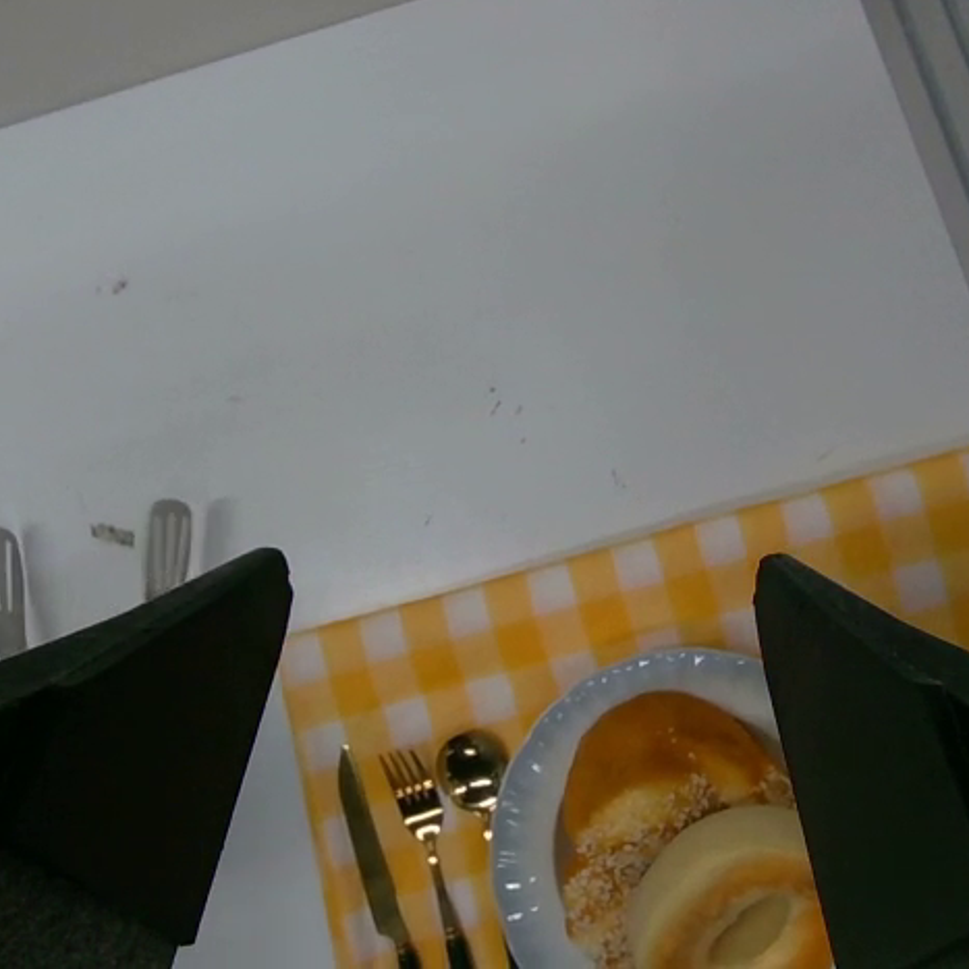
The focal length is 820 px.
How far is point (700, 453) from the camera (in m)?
0.480
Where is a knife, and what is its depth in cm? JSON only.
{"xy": [380, 895], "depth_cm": 45.3}
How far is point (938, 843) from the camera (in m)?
0.076
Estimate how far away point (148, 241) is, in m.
0.543
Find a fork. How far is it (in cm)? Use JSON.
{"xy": [413, 787], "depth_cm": 46.0}
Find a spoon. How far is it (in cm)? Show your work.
Pixel: (474, 756)
Edge pixels: (437, 774), (498, 788)
Apparent size = sqrt((498 - 437)**2 + (788 - 774)**2) = 63 px
True size ~ 3.6 cm
Depth = focal length * true size / apparent size = 820 * 3.6 / 63 = 46.9 cm
